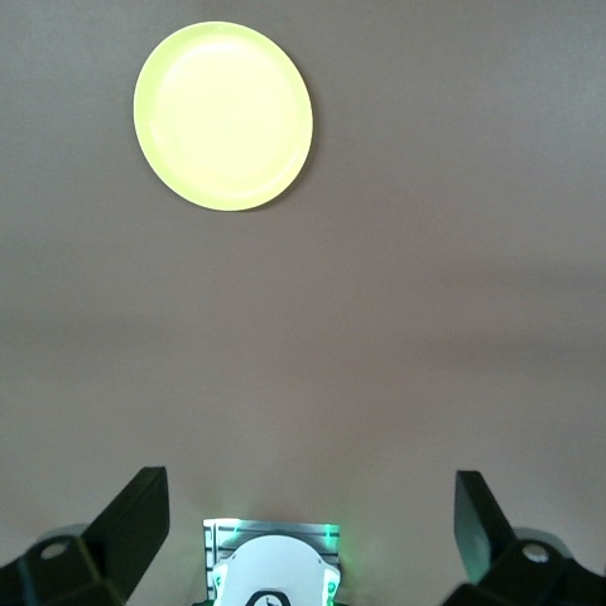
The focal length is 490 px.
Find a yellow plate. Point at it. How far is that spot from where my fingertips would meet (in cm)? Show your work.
Where the fingertips would meet: at (316, 482), depth: about 16.4 cm
Yellow plate: at (221, 104), depth: about 51.6 cm
Ahead = object depth - fingertip depth = 51.6 - 16.4 = 35.2 cm
Right of the fingertips: about -12.5 cm
Down from the fingertips: about -27.3 cm
Straight-line distance = sqrt(ahead^2 + right^2 + down^2) = sqrt(35.2^2 + (-12.5)^2 + (-27.3)^2) = 46.3 cm
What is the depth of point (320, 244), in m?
0.567
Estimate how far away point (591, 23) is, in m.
0.496
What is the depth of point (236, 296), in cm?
58.6
